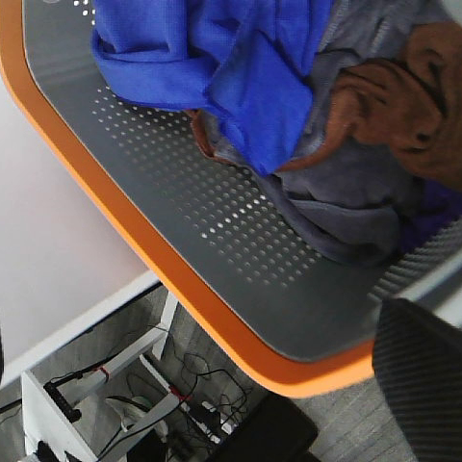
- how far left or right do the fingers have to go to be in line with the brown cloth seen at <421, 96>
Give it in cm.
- Right: 16.1 centimeters.
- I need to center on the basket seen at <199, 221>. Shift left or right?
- Right.
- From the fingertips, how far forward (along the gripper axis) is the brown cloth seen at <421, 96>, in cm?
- 22.7 centimeters.
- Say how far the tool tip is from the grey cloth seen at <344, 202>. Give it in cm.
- 28.5 centimeters.
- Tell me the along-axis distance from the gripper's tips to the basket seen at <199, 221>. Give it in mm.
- 279 millimeters.
